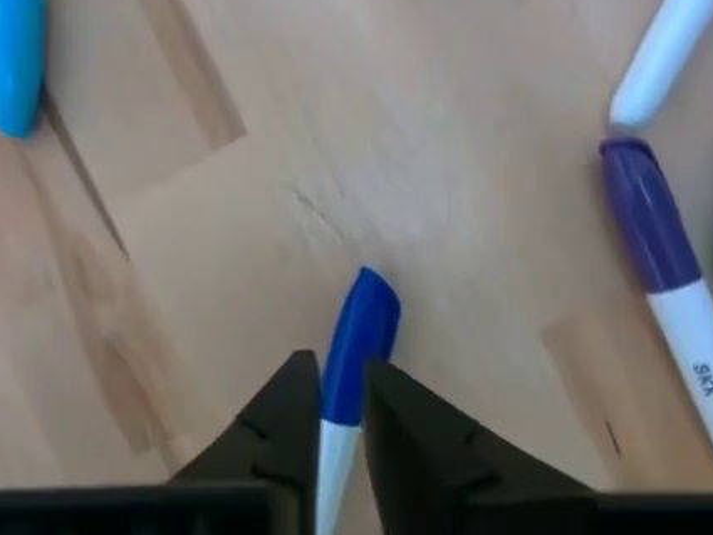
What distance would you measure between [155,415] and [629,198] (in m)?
0.131

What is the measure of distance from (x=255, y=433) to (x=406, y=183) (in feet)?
0.294

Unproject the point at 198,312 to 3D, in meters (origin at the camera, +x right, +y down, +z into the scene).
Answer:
(-0.042, 0.012, 0.141)

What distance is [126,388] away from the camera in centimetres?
14.0

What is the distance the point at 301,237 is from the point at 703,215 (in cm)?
10.1

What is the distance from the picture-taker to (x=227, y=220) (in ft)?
0.465

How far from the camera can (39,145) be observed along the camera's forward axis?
0.140m

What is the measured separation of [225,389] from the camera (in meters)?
0.141

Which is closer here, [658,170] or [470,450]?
[470,450]

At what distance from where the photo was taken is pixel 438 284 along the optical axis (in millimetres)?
143

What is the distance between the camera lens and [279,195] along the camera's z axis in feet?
0.466

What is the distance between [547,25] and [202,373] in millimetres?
126

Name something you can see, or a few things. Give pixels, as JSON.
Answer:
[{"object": "blue-capped marker", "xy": [354, 354]}]

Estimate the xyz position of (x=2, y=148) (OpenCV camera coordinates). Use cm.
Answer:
(-9.7, -3.3, 14.0)

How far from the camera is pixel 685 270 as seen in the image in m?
0.135

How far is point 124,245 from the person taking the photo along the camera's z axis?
0.462ft

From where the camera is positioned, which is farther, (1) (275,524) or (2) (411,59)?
(2) (411,59)
